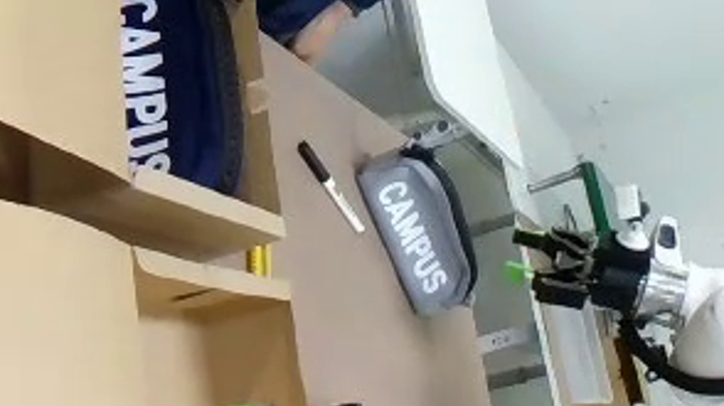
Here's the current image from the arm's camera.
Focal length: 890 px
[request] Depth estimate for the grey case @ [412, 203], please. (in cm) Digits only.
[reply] 107.4
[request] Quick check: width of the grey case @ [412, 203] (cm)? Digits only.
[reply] 10.2
